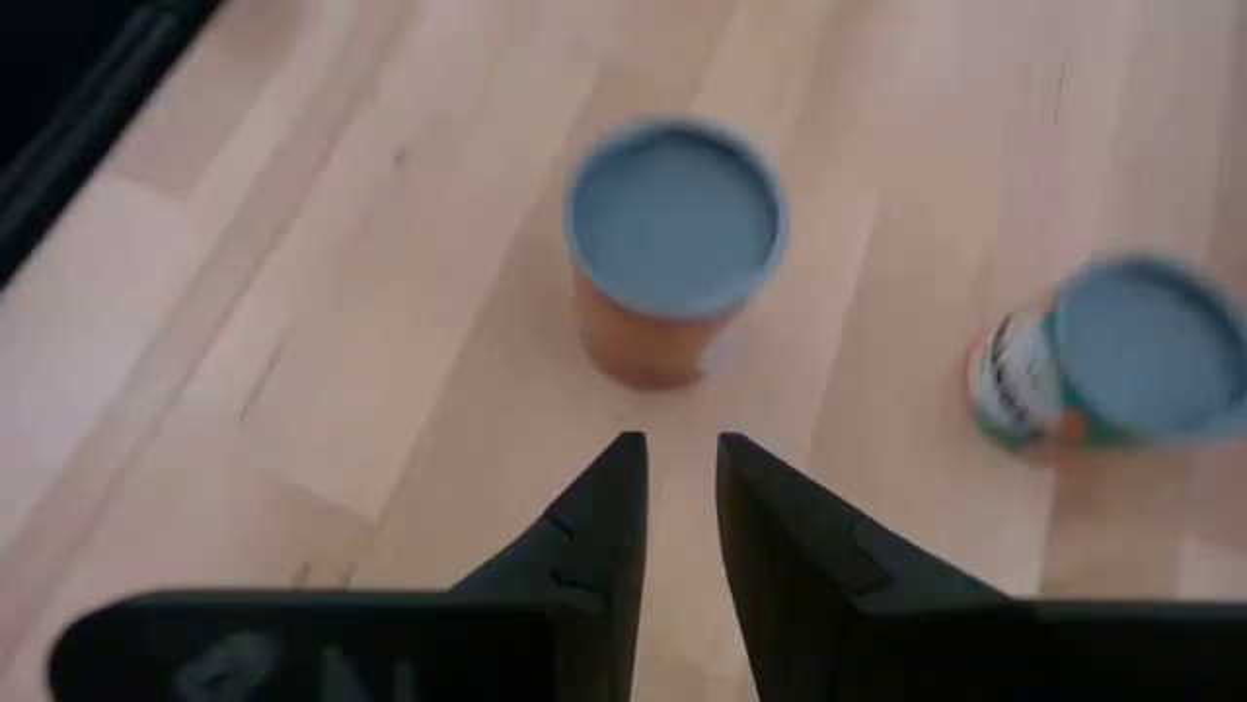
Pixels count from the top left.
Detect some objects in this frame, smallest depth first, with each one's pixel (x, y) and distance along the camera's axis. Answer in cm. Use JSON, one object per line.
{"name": "colorful printed cup", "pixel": [673, 227], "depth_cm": 18.5}
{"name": "colorful printed cup", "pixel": [1133, 348], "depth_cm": 21.0}

